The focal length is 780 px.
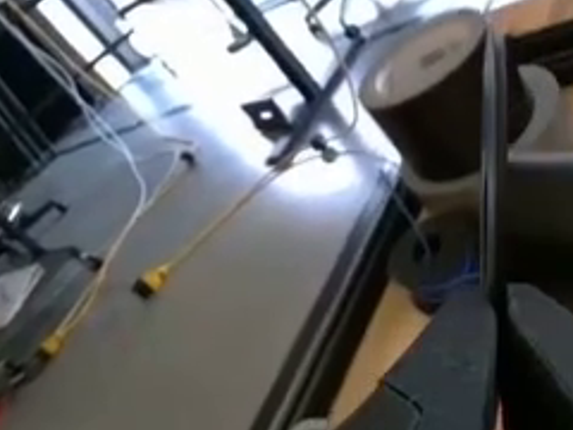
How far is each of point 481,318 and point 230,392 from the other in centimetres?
211.9

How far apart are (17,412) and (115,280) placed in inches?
23.64

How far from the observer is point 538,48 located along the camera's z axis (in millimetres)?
677

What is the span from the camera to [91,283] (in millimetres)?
3376

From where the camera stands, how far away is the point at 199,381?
7.555ft

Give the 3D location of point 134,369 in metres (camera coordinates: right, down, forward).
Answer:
(-0.477, 0.499, 2.617)

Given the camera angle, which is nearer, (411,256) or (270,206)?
(411,256)

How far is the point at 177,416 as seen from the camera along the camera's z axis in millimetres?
2242

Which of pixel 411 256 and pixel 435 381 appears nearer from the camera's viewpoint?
pixel 435 381

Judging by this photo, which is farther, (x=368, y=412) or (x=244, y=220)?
(x=244, y=220)

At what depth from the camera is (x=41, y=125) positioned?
5092 millimetres

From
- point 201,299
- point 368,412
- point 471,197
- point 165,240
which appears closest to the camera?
point 368,412

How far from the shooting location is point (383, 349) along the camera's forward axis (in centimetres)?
54.4

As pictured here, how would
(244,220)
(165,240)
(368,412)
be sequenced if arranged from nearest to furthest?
(368,412) < (244,220) < (165,240)

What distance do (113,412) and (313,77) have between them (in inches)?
60.23

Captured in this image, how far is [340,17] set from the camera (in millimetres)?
3647

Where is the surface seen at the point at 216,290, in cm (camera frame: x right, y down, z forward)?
(-22.3, 25.1, 265.4)

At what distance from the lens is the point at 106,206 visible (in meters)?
4.023

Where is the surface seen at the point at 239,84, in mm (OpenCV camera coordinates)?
(-224, -670, 4048)

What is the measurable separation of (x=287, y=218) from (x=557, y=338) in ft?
8.608

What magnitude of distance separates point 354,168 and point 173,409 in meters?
0.980

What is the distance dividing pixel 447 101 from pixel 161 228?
2938mm

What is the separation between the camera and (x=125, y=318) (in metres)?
2.938
